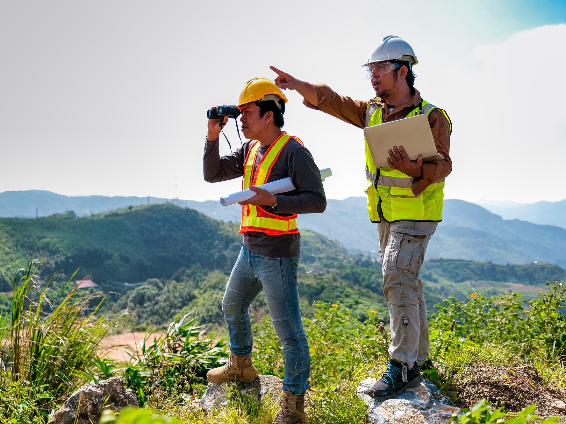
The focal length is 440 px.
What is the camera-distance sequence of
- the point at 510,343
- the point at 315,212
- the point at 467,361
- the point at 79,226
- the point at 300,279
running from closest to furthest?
the point at 315,212 → the point at 467,361 → the point at 510,343 → the point at 300,279 → the point at 79,226

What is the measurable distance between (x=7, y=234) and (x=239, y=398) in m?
73.5

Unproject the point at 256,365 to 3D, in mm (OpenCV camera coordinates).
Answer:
(-263, 1520, 4324)

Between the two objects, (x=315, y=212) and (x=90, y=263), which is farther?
(x=90, y=263)

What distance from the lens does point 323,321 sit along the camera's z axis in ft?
15.3

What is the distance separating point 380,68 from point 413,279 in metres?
1.30

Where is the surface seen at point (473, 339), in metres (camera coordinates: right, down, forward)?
(1.81, 1.22, 4.11)

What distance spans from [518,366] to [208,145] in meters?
2.61

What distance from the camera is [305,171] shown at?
2.49 metres

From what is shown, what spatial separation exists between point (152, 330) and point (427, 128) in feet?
11.6

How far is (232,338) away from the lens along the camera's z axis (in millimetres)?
2936

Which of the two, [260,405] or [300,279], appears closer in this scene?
[260,405]

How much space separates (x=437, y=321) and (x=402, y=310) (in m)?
2.11

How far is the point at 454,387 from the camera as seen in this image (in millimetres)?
2845

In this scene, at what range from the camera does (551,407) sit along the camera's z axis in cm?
254

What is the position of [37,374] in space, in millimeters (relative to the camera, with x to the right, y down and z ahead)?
(-2049, 1359, 3694)

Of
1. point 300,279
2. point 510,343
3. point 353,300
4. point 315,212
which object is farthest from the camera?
point 300,279

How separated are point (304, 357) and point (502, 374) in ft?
4.43

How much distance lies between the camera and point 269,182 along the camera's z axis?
258 centimetres

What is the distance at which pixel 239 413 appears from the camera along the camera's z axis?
267 centimetres

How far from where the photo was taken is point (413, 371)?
2689 mm

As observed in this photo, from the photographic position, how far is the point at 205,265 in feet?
247

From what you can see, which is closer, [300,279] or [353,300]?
[353,300]
